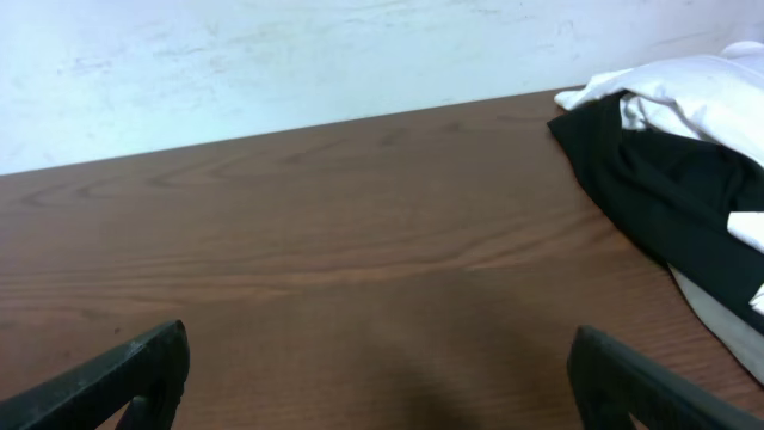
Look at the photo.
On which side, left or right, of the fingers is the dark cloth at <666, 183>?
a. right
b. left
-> a
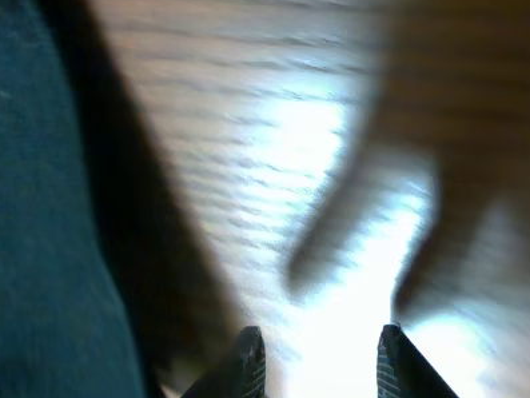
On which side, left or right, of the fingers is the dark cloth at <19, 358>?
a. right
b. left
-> b
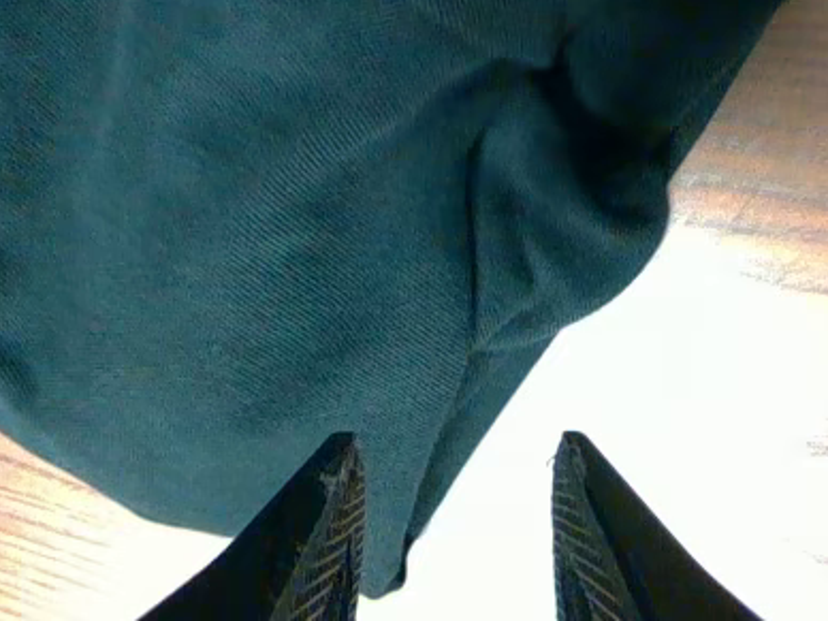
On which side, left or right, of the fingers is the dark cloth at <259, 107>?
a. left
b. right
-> a
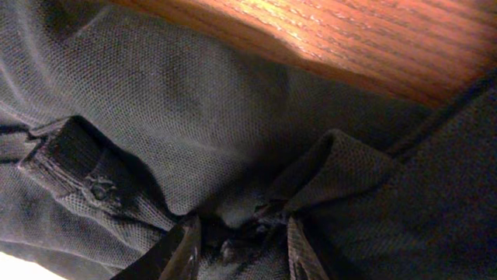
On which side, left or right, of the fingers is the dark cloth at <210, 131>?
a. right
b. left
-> b
